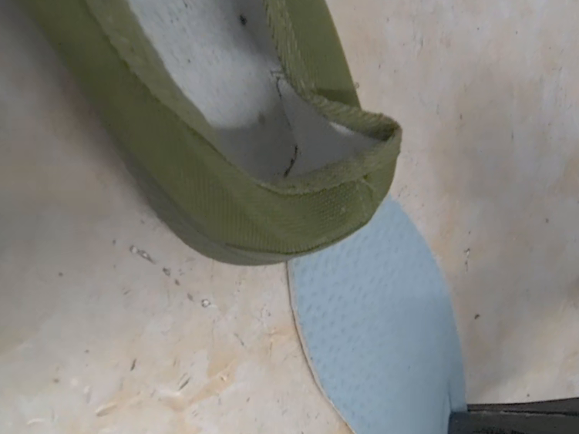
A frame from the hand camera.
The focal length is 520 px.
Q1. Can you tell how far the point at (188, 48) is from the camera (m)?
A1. Looks like 0.180 m.

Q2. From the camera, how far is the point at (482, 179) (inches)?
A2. 11.9 in, roughly.

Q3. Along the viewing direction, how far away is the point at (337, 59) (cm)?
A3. Depth: 16.3 cm.

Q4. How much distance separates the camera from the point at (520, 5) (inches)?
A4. I'd estimate 13.0 in.

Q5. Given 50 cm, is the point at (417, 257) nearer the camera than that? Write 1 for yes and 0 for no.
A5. 1

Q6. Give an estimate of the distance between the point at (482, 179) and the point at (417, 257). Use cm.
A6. Best guess: 7.4 cm.

